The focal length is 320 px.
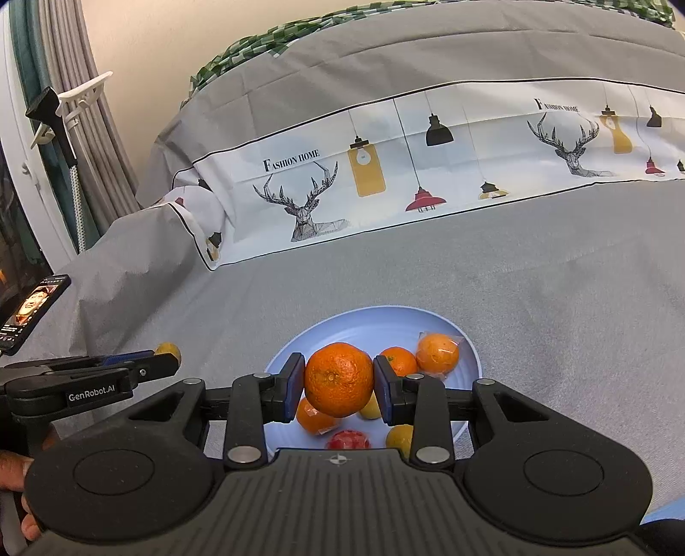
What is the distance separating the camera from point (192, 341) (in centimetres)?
43.9

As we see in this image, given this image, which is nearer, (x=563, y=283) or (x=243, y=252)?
(x=563, y=283)

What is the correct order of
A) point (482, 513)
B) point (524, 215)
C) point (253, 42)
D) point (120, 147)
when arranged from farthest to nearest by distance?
point (120, 147) > point (253, 42) > point (524, 215) > point (482, 513)

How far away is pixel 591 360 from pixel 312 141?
0.648m

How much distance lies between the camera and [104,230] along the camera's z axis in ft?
2.713

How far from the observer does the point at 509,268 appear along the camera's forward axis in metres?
0.360

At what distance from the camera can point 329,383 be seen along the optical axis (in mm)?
124

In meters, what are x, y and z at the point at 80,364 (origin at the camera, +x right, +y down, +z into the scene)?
(-0.208, 0.062, 0.190)

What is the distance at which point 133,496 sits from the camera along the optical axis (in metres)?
0.038

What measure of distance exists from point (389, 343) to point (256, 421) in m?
0.258

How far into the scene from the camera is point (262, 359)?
36.2 centimetres

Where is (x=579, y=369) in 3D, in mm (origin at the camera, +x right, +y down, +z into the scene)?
(205, 70, 211)

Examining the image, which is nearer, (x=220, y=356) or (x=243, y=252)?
(x=220, y=356)

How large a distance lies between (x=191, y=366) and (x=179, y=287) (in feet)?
0.753

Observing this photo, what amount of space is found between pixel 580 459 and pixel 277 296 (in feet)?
1.490

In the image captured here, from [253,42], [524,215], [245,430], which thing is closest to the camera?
[245,430]

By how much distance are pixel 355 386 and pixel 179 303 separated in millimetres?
518

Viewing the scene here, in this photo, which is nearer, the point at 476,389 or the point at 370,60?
the point at 476,389

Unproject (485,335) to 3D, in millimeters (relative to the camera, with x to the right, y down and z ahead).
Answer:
(142, 47, 288)

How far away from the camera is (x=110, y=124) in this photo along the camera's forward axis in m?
0.844

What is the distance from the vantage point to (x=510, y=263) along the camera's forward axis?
0.370 m

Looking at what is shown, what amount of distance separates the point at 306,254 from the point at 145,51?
981 millimetres

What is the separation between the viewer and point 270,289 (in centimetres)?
50.4
